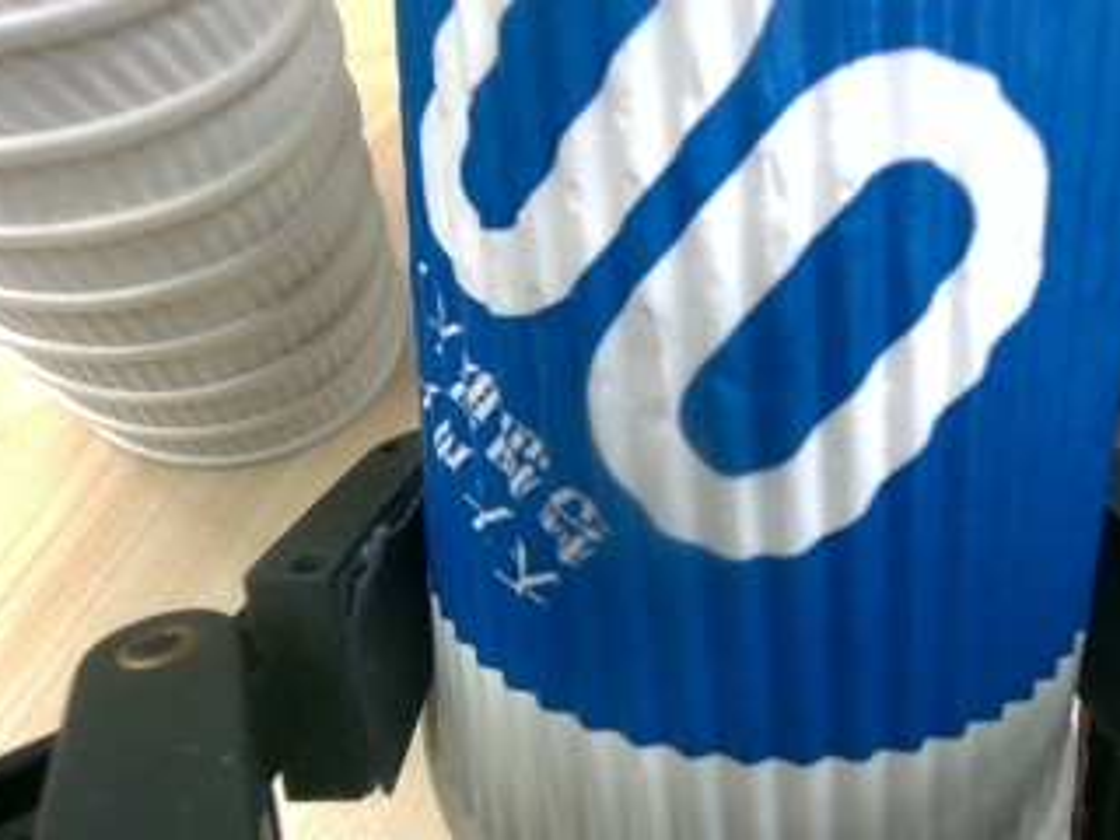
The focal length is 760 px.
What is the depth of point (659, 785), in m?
0.06
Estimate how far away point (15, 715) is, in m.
0.14
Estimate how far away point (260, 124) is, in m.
0.11
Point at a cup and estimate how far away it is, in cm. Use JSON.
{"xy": [761, 404], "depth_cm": 5.0}
